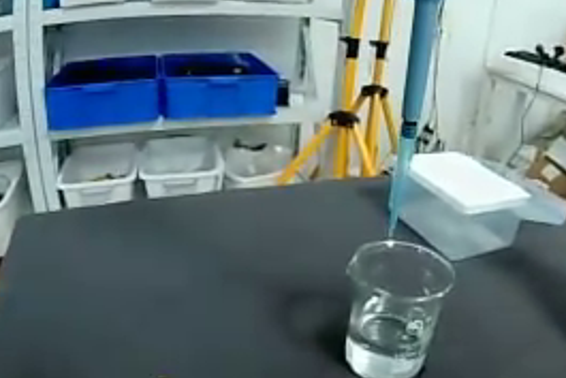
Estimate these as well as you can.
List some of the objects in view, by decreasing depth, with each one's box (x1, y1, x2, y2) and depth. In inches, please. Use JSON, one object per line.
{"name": "white plastic bin", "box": [224, 143, 293, 190], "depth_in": 73.2}
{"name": "white plastic bin", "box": [139, 137, 224, 199], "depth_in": 71.1}
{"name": "white plastic bin", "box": [58, 143, 139, 207], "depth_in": 66.2}
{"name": "blue plastic bin", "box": [160, 53, 280, 120], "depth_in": 56.6}
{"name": "blue plastic bin", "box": [45, 56, 160, 130], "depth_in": 52.0}
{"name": "white plastic bin", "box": [399, 152, 530, 261], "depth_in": 16.5}

